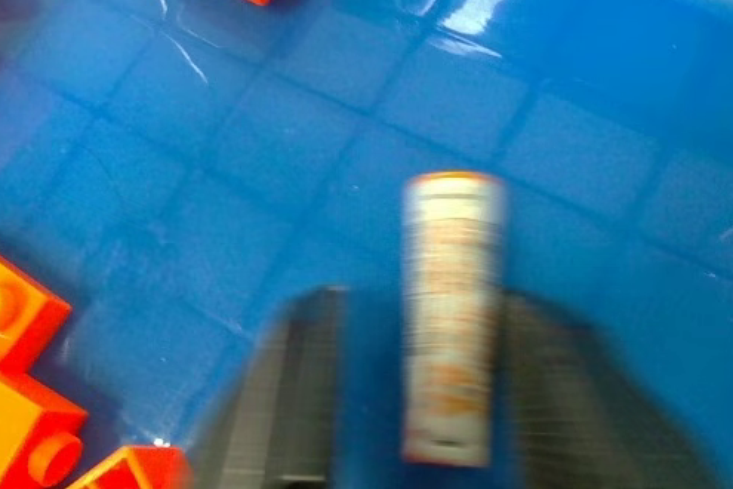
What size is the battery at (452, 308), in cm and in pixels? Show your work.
Physical size: about 5.1 cm
Edges: (449, 464), (455, 172)
Size in the image = sqrt((455 - 449)^2 + (464 - 172)^2) = 292 px
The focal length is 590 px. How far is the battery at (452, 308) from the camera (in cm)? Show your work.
Distance from the camera = focal length * physical size / size in the image = 590 * 5.1 / 292 = 10.3 cm
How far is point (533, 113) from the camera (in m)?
0.112
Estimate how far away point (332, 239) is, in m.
0.112
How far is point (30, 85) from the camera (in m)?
0.135
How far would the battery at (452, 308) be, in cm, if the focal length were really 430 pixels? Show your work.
Distance from the camera = focal length * physical size / size in the image = 430 * 5.1 / 292 = 7.5 cm
